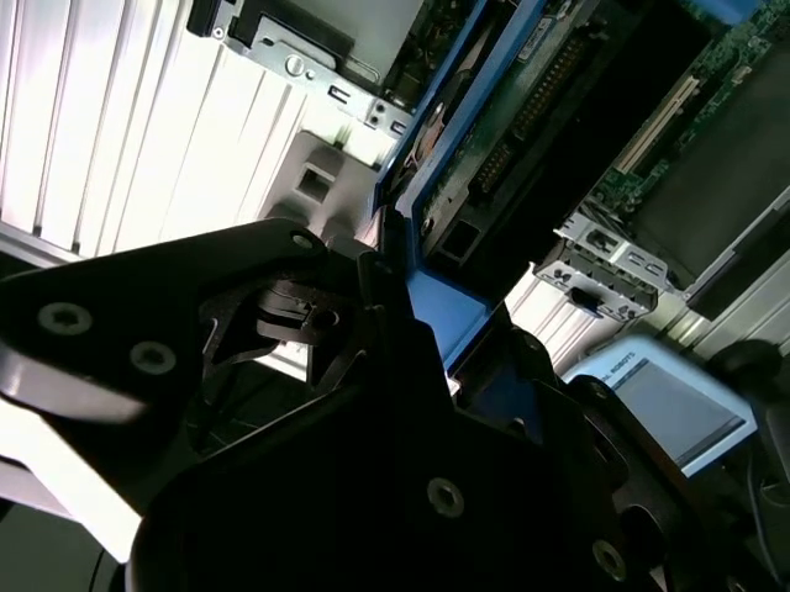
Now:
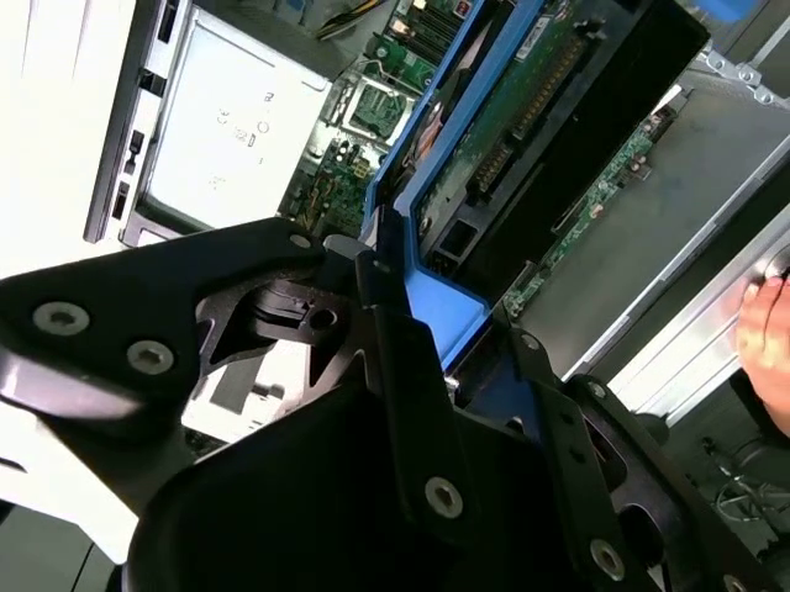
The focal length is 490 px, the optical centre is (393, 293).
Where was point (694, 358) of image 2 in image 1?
out of view
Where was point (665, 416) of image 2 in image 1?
[779, 344]
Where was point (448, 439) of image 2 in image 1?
on the gripper
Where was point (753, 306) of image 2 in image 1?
out of view
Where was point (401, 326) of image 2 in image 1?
on the gripper
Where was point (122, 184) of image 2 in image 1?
out of view
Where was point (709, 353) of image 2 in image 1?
out of view
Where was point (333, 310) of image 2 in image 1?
moved
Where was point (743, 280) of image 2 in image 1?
out of view
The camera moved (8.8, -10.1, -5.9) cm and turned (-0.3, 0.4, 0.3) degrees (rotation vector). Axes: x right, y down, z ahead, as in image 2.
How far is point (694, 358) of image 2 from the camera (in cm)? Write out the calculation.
Match in image 1: out of view, so can't triangulate
Depth ≈ 54.9 cm
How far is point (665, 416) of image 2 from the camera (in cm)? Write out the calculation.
Match in image 1: (779, 344)
Lens distortion: small
With the camera's turn undone = (779, 344) rotated by (0.3, -0.4, -0.3) degrees = (774, 339)
Parallax in x = 774 − 665 = 109 px
Pixels from centre = 774 − 393 = 381 px
Depth = (focal length × move right − pixels from centre × move ahead) ÷ parallax = (490 × 8.8 − 381 × (-5.9)) ÷ 109 = (4312 − (-2247.9)) ÷ 109 = 6559.9 ÷ 109 = 60.2 cm
